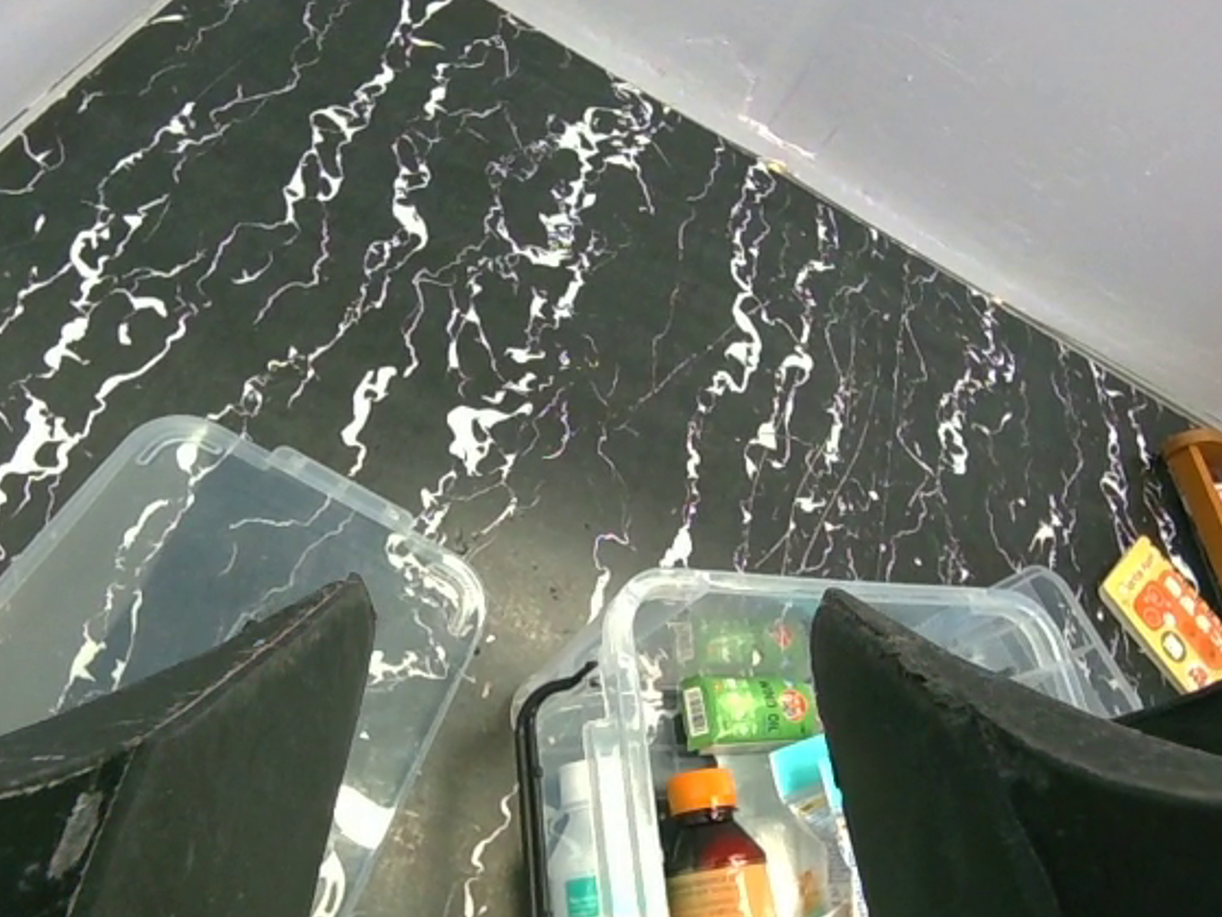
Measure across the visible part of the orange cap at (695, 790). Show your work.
Actual size ≈ 2.9 cm
Opposite edges: (667, 795), (734, 785)
Size in pixels = √((734 - 667)² + (795 - 785)²) = 68 px
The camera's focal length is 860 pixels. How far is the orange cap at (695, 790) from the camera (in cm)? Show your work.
Distance = focal length · actual size / size in pixels = 860 · 2.9 / 68 = 36.7 cm
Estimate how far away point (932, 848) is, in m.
0.09
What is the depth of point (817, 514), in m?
0.51
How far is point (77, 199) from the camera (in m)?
0.41
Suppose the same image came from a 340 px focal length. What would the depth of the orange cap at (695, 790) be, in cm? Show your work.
Distance = focal length · actual size / size in pixels = 340 · 2.9 / 68 = 14.5 cm
